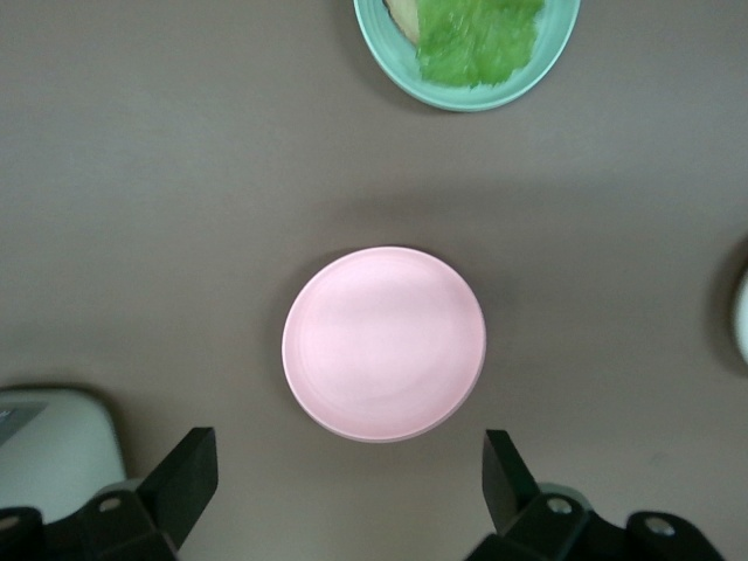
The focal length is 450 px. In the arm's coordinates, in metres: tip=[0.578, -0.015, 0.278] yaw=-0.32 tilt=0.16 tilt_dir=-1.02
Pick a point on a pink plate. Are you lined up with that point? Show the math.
Pink plate: at (386, 330)
Spot straight below the gripper: (331, 295)
Gap right in the image ≈ 0.054 m
Gap up in the image ≈ -0.040 m
Image right, in the arm's axes = (cos(yaw), sin(yaw)) = (cos(-0.32), sin(-0.32)) = (0.949, -0.315)
Image up, in the arm's axes = (-sin(yaw), cos(yaw)) = (0.315, 0.949)
Move = gap right * image right + gap up * image up = 0.054 * (0.949, -0.315) + (-0.040) * (0.315, 0.949) = (0.039, -0.055) m
Goal = tip + move = (0.578, -0.015) + (0.039, -0.055) = (0.617, -0.070) m
Distance to move = sqrt(0.039^2 + (-0.055)^2) = 0.067 m
Lined up (within 0.02 m)? 0.067 >= 0.02, so no
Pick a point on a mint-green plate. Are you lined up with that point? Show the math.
Mint-green plate: at (393, 52)
Spot straight below the gripper: (331, 295)
Gap right in the image ≈ 0.061 m
Gap up in the image ≈ 0.216 m
Image right, in the arm's axes = (cos(yaw), sin(yaw)) = (cos(-0.32), sin(-0.32)) = (0.949, -0.315)
Image up, in the arm's axes = (-sin(yaw), cos(yaw)) = (0.315, 0.949)
Move = gap right * image right + gap up * image up = 0.061 * (0.949, -0.315) + 0.216 * (0.315, 0.949) = (0.126, 0.186) m
Goal = tip + move = (0.578, -0.015) + (0.126, 0.186) = (0.704, 0.171) m
Distance to move = sqrt(0.126^2 + 0.186^2) = 0.225 m
Lined up (within 0.02 m)? 0.225 >= 0.02, so no
